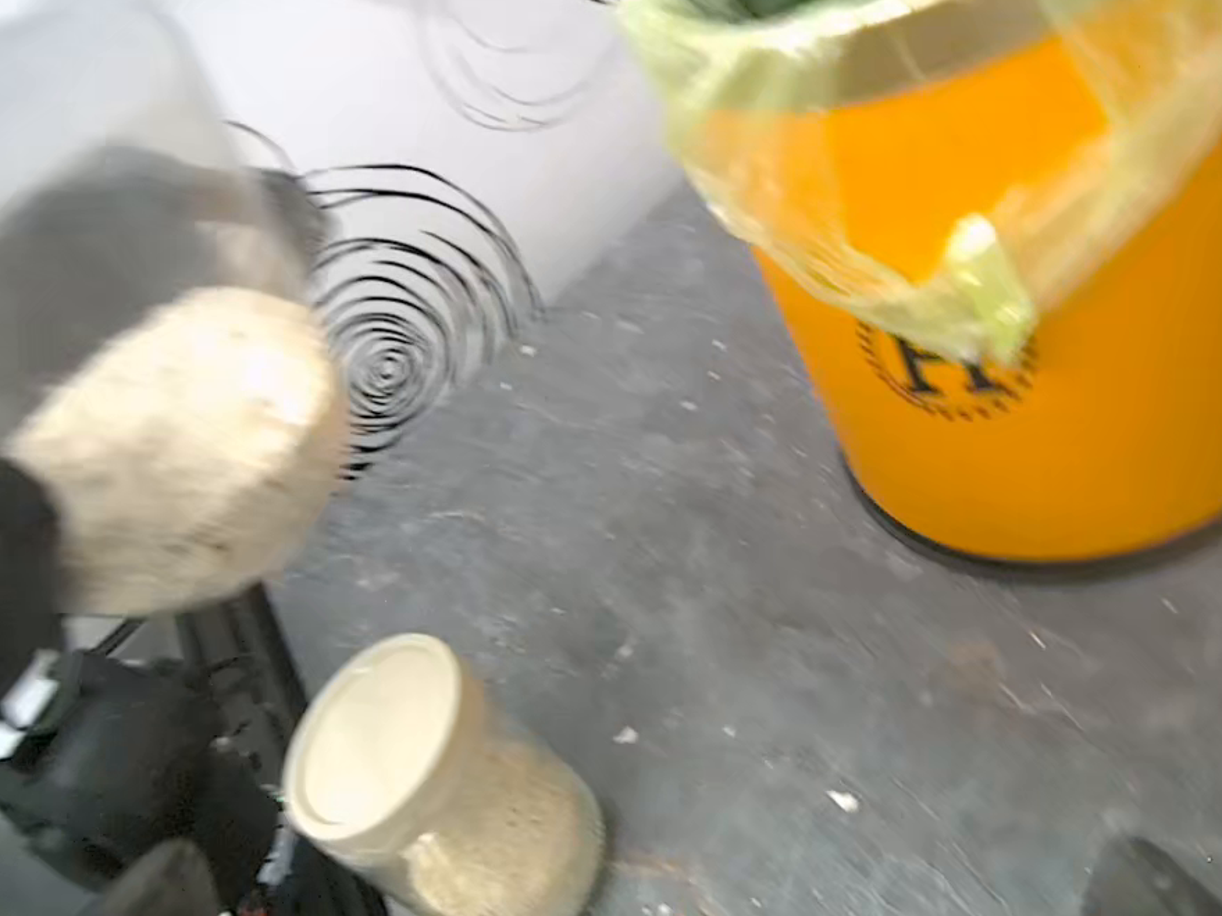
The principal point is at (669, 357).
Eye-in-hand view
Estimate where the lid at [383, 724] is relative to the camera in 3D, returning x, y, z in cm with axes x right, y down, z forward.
(-10.6, 13.5, 36.2)
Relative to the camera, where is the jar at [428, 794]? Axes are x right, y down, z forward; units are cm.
(-8.2, 14.9, 33.7)
